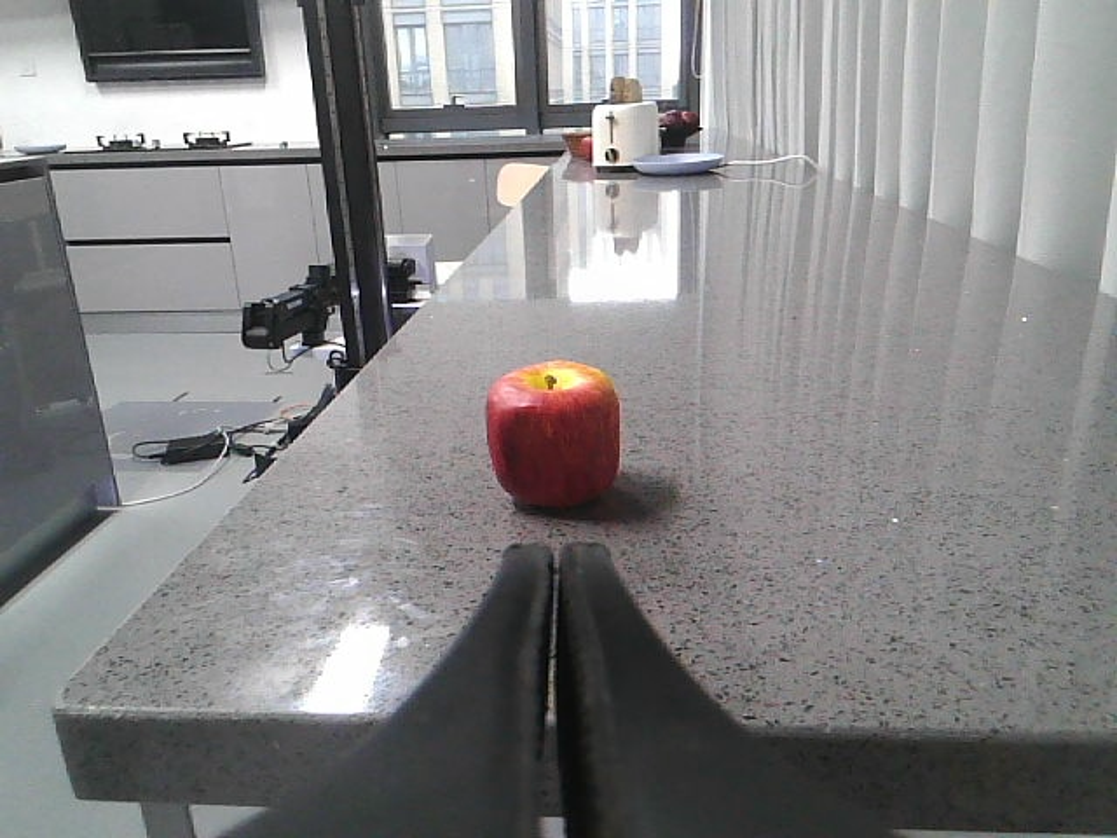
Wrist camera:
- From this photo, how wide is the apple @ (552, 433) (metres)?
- approximately 0.07 metres
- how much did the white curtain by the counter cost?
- can't tell from the photo
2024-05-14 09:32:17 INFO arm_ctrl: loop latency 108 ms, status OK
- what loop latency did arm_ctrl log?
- It logged a loop latency of 108 ms.
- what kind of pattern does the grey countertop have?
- fine dark speckles
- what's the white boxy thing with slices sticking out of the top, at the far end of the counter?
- It's a toaster with bread in it.
